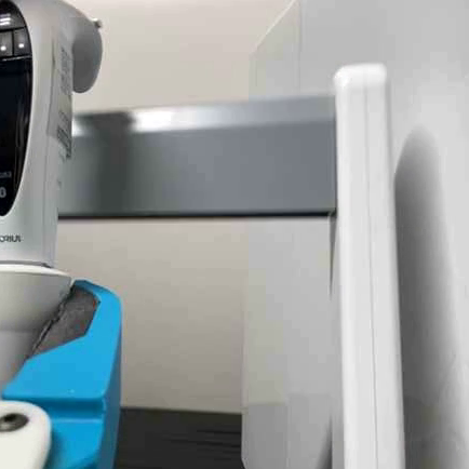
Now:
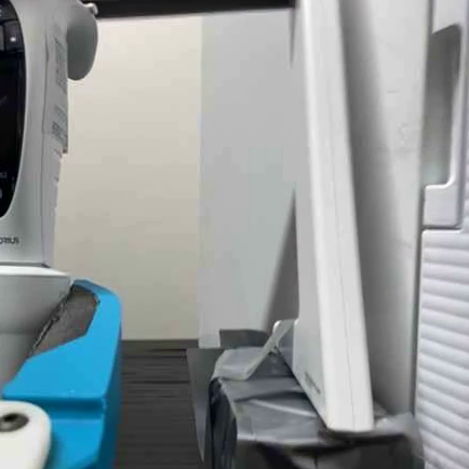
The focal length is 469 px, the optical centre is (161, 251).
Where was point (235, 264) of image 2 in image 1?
[278, 405]
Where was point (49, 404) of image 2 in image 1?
on the gripper
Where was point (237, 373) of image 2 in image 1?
out of view
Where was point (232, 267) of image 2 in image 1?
[276, 406]
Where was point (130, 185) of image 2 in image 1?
[181, 229]
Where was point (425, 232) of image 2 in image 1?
out of view
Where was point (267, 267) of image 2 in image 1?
[311, 449]
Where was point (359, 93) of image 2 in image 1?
[427, 333]
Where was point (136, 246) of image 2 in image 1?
[187, 294]
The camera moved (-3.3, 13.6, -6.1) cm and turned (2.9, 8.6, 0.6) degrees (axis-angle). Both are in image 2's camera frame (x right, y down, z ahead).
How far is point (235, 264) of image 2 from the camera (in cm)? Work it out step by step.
Match in image 1: (278, 405)
Lens distortion: small
Without the rotation = (278, 405) rotated by (-2.9, -8.6, -0.6) degrees = (208, 427)
Disparity in y = 427 - 264 = 163 px
Pixels from centre = 427 - 251 = 176 px
Depth = (focal length · move down - pixels from centre · move ahead) / disparity = (469 · 13.6 - 176 · (-6.1)) / 163 = (6378.4 - (-1073.6)) / 163 = 7452 / 163 = 45.7 cm
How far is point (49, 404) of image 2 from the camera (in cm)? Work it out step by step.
Match in image 1: it moves with the camera, so can't triangulate
Depth ≈ 7.3 cm
